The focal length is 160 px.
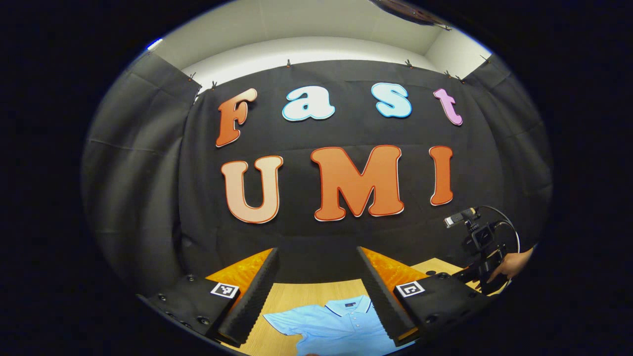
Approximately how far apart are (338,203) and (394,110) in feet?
1.85

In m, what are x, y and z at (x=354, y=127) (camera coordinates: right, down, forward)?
(0.161, -0.259, 0.618)

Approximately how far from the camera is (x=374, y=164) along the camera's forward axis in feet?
1.96

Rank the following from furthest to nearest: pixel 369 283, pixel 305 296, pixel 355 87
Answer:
pixel 355 87 → pixel 305 296 → pixel 369 283

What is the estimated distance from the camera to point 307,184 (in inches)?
24.53

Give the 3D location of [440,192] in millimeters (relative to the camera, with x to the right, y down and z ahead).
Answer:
(601, 56, 591)

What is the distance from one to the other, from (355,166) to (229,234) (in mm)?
697

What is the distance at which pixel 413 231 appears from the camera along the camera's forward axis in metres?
0.59

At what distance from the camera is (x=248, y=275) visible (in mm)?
87

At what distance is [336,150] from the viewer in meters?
0.61

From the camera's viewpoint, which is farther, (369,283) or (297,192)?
(297,192)

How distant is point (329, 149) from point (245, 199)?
1.442 feet

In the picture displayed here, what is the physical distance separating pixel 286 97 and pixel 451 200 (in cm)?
102.0

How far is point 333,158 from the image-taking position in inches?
24.14

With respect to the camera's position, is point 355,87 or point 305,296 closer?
point 305,296

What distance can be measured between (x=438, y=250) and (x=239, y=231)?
1.05 metres

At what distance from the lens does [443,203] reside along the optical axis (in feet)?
1.92

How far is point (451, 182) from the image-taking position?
0.59 m

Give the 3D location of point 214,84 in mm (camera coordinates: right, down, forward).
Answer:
(-757, -825, 772)

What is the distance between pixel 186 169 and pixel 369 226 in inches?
39.40

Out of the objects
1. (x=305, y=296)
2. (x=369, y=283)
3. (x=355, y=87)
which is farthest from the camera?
(x=355, y=87)

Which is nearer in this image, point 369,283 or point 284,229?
point 369,283

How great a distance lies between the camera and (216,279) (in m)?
0.07
